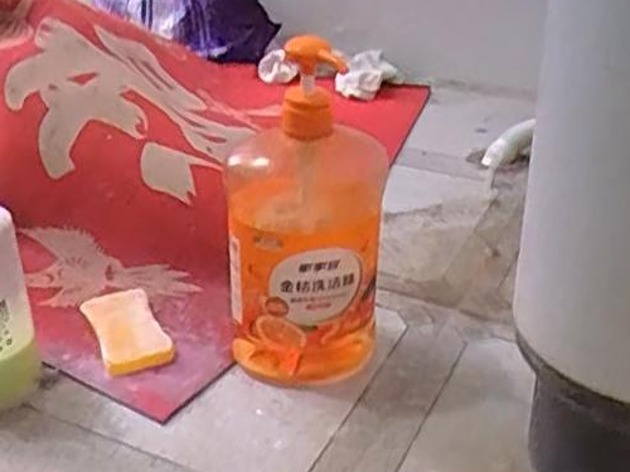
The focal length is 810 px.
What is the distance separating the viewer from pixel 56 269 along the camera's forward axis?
0.80m

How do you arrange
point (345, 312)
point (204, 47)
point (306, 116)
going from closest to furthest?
point (306, 116) → point (345, 312) → point (204, 47)

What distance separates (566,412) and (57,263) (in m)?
0.56

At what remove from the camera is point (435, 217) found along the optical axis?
906 mm

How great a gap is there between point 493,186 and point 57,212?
19.13 inches

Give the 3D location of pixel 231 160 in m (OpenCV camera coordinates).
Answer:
(-0.062, -0.056, 0.606)

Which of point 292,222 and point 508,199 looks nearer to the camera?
point 292,222

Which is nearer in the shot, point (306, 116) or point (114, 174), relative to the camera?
point (306, 116)

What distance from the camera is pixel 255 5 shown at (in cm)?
129.3

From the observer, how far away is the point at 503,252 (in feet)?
2.70

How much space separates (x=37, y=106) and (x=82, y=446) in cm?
39.2

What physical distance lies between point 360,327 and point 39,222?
361mm

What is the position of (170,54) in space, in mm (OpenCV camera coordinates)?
(-215, -271, 1215)

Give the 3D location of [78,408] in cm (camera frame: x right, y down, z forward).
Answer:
(-18.2, 13.3, 62.9)

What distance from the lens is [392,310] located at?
74.9 centimetres

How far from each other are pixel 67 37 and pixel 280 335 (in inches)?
18.33

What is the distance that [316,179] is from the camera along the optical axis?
610 millimetres

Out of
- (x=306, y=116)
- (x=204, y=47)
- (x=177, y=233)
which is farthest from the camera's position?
(x=204, y=47)

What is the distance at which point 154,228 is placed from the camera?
794 millimetres

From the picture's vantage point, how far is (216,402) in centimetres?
62.9

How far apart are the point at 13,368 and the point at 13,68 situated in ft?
1.16

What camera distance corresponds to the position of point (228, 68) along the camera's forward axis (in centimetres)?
131.1
